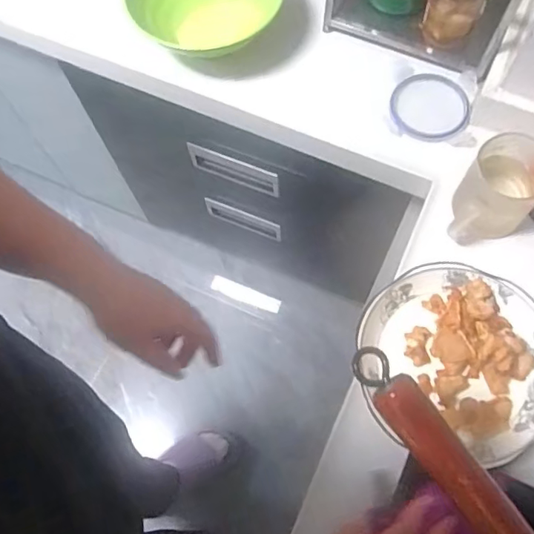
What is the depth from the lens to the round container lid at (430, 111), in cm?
66.3
